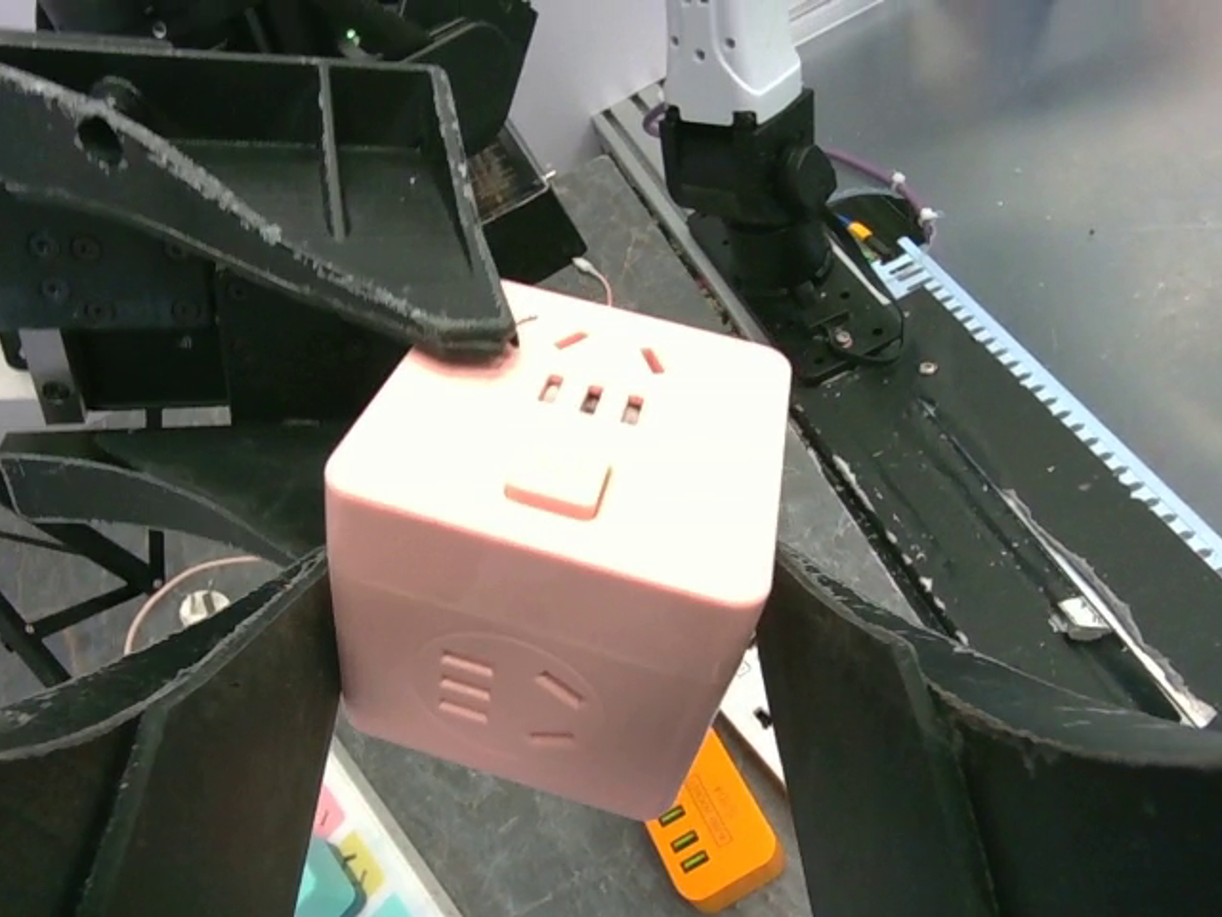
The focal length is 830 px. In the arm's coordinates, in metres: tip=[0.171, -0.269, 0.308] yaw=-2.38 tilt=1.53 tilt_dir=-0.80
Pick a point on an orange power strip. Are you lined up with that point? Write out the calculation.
Orange power strip: at (711, 835)
Spot straight below the gripper: (554, 563)
Gap right in the image ≈ -0.041 m (as if seen from straight overhead; perspective puts the point's pixel right of the landing spot)
Gap up in the image ≈ 0.013 m (as if seen from straight overhead; perspective puts the point's pixel below the landing spot)
Image right, in the arm's axes = (cos(yaw), sin(yaw)) = (cos(-2.38), sin(-2.38)) = (-0.724, -0.690)
Image up, in the arm's axes = (-sin(yaw), cos(yaw)) = (0.690, -0.724)
Move = gap right × image right + gap up × image up = -0.041 × (-0.724, -0.690) + 0.013 × (0.690, -0.724) = (0.039, 0.019) m
Target = tip + move = (0.171, -0.269) + (0.039, 0.019) = (0.210, -0.250) m
Distance to move = √(0.039² + 0.019²) = 0.043 m
Lined up (within 0.02 m)? 0.043 ≥ 0.02, so no
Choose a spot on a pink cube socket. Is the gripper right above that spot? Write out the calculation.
Pink cube socket: at (554, 478)
Spot straight below the gripper: (554, 563)
Gap right in the image ≈ 0.018 m
Gap up in the image ≈ -0.013 m (as if seen from straight overhead; perspective puts the point's pixel above the landing spot)
Image right, in the arm's axes = (cos(yaw), sin(yaw)) = (cos(-2.38), sin(-2.38)) = (-0.724, -0.690)
Image up, in the arm's axes = (-sin(yaw), cos(yaw)) = (0.690, -0.724)
Move = gap right × image right + gap up × image up = 0.018 × (-0.724, -0.690) + (-0.013) × (0.690, -0.724) = (-0.022, -0.003) m
Target = tip + move = (0.171, -0.269) + (-0.022, -0.003) = (0.149, -0.272) m
Distance to move = √((-0.022)² + (-0.003)²) = 0.022 m
Lined up (within 0.02 m)? 0.022 ≥ 0.02, so no
